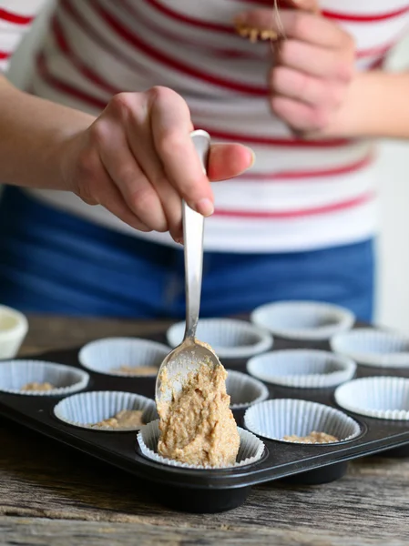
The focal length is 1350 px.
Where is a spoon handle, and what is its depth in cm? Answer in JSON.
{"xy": [194, 245], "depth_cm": 73.9}
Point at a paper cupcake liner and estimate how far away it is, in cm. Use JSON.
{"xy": [242, 457], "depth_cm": 77.6}
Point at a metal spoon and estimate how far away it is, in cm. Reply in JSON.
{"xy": [193, 288], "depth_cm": 75.0}
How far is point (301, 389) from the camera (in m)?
0.882
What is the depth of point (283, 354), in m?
0.960
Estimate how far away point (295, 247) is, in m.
1.092
